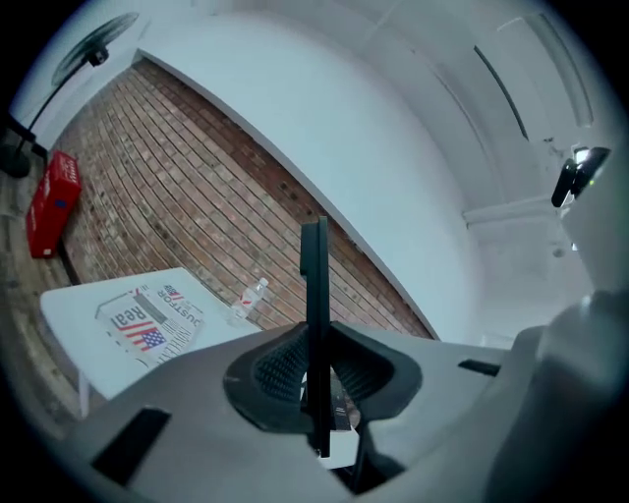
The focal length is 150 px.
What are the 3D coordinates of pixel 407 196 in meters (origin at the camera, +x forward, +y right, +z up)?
(0.906, 0.634, 0.372)

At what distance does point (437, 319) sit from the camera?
1023 mm

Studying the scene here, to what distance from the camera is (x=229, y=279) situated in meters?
0.64

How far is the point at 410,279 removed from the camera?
876 mm

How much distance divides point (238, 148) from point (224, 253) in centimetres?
57.0

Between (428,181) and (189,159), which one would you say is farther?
(428,181)

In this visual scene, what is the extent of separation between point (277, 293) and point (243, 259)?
23.5 centimetres

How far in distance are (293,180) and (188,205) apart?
0.56m

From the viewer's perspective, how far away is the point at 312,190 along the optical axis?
0.71m

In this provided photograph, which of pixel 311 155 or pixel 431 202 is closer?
pixel 311 155

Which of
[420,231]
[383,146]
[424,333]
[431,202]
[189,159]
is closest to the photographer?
[189,159]

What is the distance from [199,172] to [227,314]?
703 mm

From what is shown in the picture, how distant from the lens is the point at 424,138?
111.6 centimetres

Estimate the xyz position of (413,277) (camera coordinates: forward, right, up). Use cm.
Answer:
(88.8, 65.3, -18.1)

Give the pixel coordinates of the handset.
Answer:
[315,286]

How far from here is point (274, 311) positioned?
2.319 ft

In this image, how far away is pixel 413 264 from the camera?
892 millimetres

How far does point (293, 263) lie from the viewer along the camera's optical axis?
0.75m
